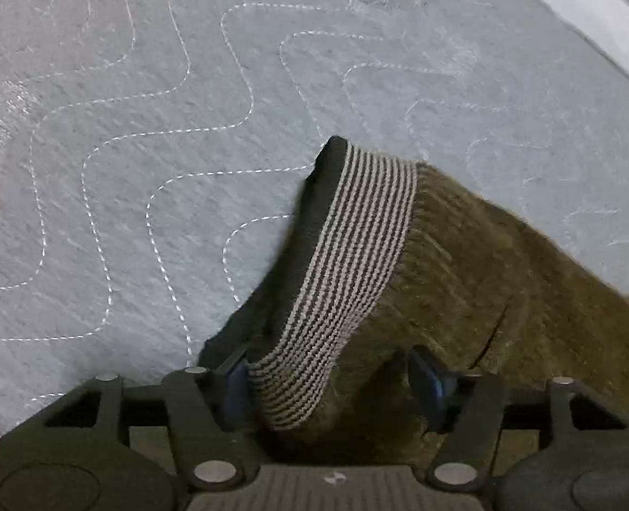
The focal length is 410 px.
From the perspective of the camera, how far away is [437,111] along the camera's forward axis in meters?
0.291

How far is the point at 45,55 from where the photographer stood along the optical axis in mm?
227

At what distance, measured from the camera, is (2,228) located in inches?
7.71

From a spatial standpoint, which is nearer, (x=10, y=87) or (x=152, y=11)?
(x=10, y=87)

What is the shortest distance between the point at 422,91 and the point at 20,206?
29.0cm

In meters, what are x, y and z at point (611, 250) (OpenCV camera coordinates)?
(0.267, -0.005, 0.305)

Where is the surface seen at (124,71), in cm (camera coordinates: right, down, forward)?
(-12.9, -12.3, 23.9)

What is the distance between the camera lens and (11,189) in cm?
20.2

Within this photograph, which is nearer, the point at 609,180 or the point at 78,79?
the point at 78,79

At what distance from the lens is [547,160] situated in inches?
12.17

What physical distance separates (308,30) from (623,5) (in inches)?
24.98

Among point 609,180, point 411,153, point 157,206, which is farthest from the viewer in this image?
point 609,180

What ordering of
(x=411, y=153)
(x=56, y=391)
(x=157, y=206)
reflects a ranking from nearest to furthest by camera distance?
(x=56, y=391) < (x=157, y=206) < (x=411, y=153)

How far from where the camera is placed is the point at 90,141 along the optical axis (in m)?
0.223

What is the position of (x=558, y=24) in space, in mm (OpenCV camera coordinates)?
(292, -282, 382)

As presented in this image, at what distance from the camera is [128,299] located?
0.208 meters

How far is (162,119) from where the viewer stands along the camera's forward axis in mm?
238

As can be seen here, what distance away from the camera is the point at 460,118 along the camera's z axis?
0.295m

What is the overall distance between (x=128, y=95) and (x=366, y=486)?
0.260 m

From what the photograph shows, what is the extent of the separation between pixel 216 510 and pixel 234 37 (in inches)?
11.47

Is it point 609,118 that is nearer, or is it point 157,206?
point 157,206

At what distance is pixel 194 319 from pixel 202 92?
14.4 centimetres

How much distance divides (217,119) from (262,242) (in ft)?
0.279
